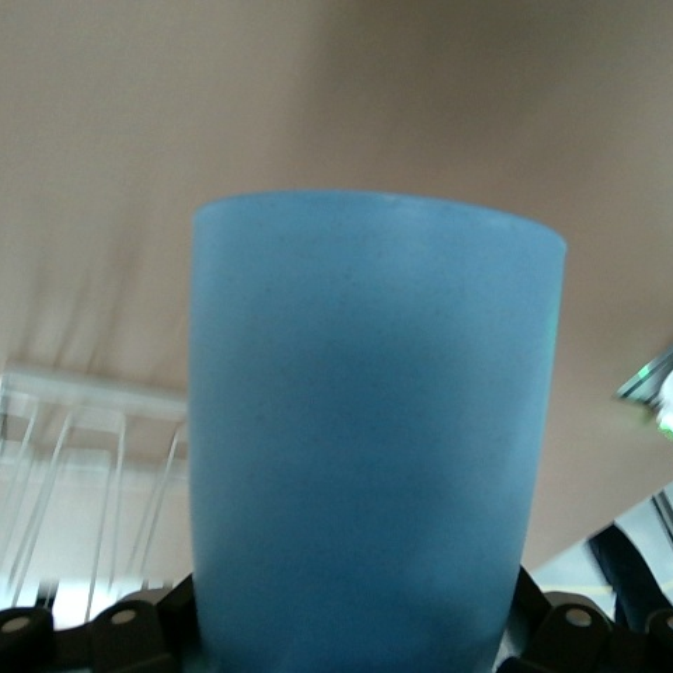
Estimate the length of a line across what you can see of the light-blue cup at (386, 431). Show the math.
Physical size ~ 6.6 cm
Opposite edges: (191, 431), (543, 431)
Size in pixels = 543 - 191 = 352 px
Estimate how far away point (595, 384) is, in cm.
56.4
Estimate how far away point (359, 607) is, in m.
0.093
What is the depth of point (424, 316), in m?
0.084
